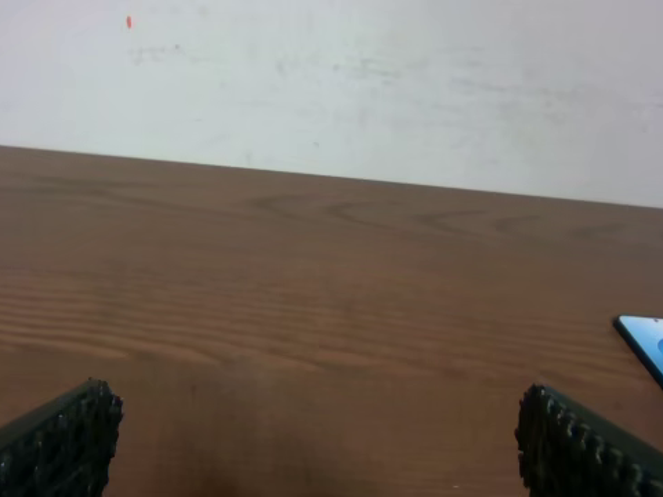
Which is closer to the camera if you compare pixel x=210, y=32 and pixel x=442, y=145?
Pixel x=210, y=32
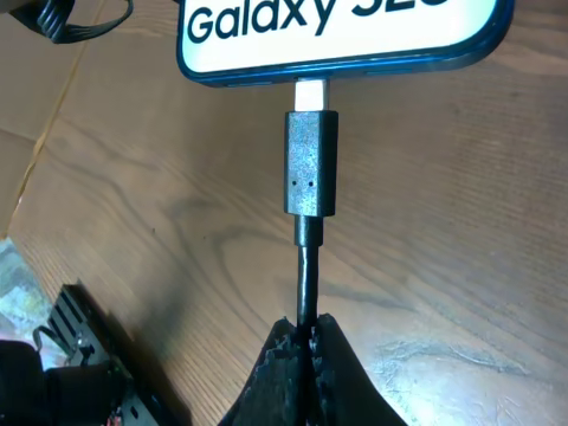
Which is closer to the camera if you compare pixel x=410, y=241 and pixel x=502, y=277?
Pixel x=502, y=277
